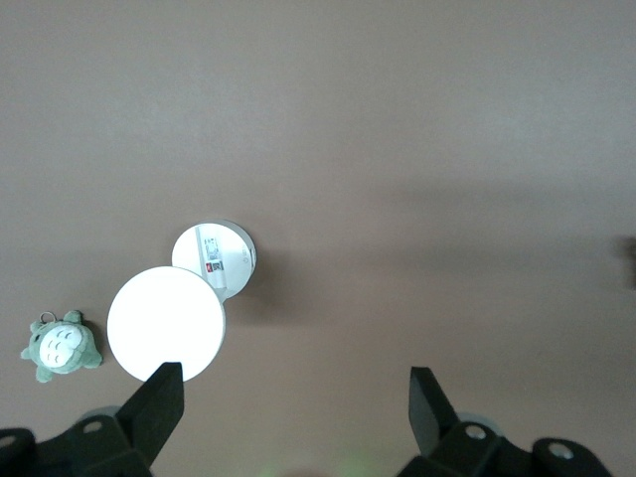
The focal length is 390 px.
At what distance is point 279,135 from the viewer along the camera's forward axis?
555mm

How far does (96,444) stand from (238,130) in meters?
0.508

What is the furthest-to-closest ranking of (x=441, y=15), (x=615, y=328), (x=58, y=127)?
(x=615, y=328) → (x=58, y=127) → (x=441, y=15)

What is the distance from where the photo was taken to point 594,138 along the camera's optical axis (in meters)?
0.551

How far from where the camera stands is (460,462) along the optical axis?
90 millimetres

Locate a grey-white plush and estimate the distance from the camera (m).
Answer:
(62, 347), 0.573 m

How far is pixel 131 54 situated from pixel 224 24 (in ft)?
0.447

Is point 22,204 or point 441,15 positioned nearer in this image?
point 441,15

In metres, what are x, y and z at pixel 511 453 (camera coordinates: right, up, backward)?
(0.051, -0.057, -0.103)

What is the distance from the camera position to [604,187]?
566 millimetres

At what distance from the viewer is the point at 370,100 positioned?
54.3 centimetres

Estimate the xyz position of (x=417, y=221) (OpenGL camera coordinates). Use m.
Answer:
(0.146, 0.033, -0.581)

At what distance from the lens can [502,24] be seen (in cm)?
51.9

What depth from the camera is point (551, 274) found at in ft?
1.960

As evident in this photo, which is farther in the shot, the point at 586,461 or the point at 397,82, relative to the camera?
the point at 397,82

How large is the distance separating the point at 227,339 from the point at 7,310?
35.9 centimetres

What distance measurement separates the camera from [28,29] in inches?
20.70

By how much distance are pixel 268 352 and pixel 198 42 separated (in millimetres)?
476
